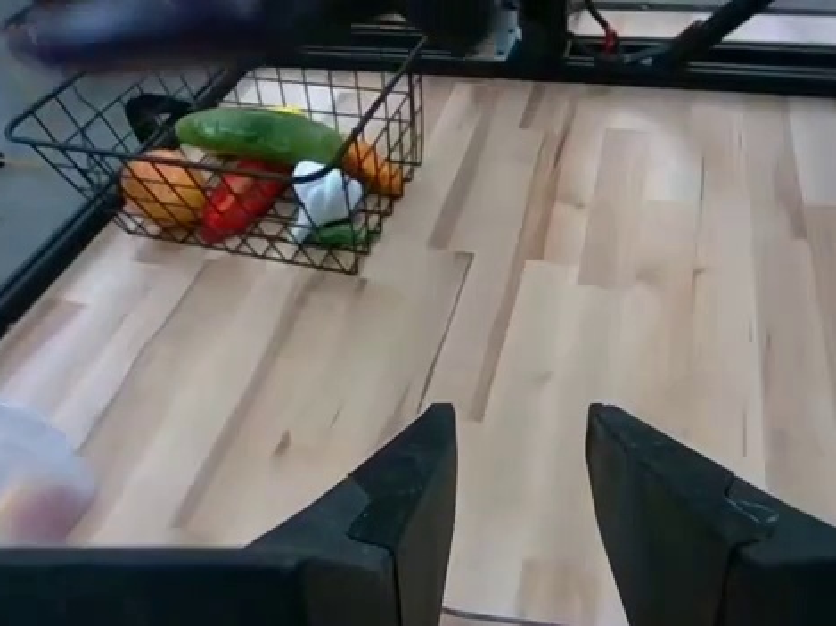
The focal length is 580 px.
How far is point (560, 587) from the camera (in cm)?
31.8
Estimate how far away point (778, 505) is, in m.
0.07
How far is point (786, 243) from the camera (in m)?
0.47
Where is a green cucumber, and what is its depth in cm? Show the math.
Pixel: (264, 134)
Edge pixels: (255, 157), (263, 110)
Size in pixels = √((263 − 255)² + (157 − 110)²) = 48 px
Actual size ≈ 4.4 cm
Distance from the camera = focal length × actual size ÷ size in pixels = 580 × 4.4 ÷ 48 = 53.2 cm
